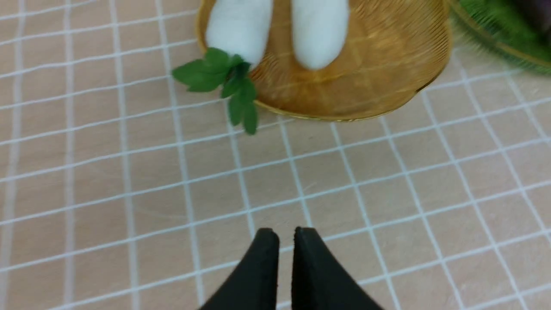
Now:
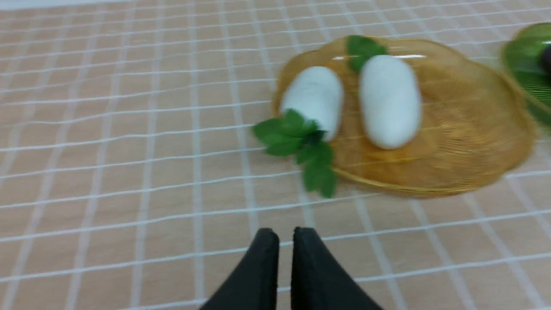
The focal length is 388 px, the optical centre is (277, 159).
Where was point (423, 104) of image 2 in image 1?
[353, 10]
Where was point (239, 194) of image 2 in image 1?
[167, 127]
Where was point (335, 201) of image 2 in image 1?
[260, 129]
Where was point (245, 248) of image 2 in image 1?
[176, 183]
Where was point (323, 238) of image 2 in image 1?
[247, 168]
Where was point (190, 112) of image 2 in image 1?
[111, 30]
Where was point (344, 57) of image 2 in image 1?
out of view
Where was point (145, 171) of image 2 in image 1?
[67, 107]
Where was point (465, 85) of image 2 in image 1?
out of view
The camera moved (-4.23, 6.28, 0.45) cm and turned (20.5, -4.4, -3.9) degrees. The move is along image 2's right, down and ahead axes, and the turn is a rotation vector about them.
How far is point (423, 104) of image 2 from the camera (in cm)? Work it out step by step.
Match in image 1: (353, 10)
Lens distortion: small
Without the rotation = (353, 10) rotated by (-20.5, 4.4, 3.9) degrees = (384, 160)
Parallax in y = 160 - 104 = 56 px
Pixels from centre = 160 - 159 = 1 px
Depth = (focal length × move down - pixels from centre × move ahead) / parallax = (388 × 6.28 - 1 × 0.45) / 56 = (2436.64 - 0.45) / 56 = 2436.19 / 56 = 43.5 cm
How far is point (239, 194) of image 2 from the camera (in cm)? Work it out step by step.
Match in image 1: (167, 127)
Lens distortion: small
Without the rotation = (167, 127) rotated by (-20.5, 4.4, 3.9) degrees = (194, 261)
Parallax in y = 261 - 194 = 67 px
Pixels from centre = 261 - 159 = 102 px
Depth = (focal length × move down - pixels from centre × move ahead) / parallax = (388 × 6.28 - 102 × 0.45) / 67 = (2436.64 - 45.9) / 67 = 2390.74 / 67 = 35.7 cm
